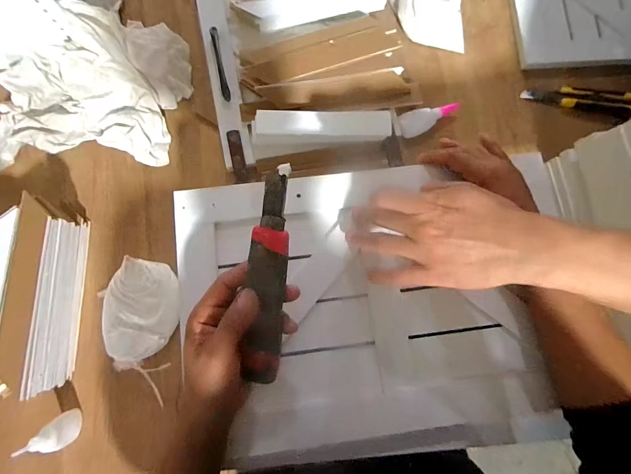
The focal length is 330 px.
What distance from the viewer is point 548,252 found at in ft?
0.804

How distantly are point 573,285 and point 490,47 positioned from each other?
0.488 m

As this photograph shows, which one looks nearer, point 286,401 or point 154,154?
point 286,401

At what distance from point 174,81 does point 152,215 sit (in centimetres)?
20.0

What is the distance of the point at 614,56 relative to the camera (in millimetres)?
532

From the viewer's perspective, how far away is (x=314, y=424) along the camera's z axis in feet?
1.055

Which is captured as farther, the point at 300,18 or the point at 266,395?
the point at 300,18

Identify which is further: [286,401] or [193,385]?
[286,401]

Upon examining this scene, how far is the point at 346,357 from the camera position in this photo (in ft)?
1.113

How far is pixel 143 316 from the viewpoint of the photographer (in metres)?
0.442

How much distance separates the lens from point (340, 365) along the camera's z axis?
0.338 metres

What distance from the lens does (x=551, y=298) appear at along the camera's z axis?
0.322 meters

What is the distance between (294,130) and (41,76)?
0.389 m

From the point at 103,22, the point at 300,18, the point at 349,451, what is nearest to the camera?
the point at 349,451

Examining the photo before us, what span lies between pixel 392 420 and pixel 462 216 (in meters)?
0.211

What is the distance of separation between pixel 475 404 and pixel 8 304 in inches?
20.67

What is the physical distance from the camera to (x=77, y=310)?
454 millimetres

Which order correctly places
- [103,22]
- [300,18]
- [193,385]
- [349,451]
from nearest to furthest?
[193,385], [349,451], [103,22], [300,18]

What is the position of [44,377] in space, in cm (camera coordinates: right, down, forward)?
(-32.3, 16.8, 39.5)

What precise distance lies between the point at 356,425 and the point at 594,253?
0.818 ft

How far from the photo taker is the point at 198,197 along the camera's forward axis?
1.176 feet

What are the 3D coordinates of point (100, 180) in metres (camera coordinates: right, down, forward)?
(-0.327, -0.086, 0.503)

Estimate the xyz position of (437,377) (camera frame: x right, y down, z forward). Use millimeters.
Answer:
(126, 144, 341)
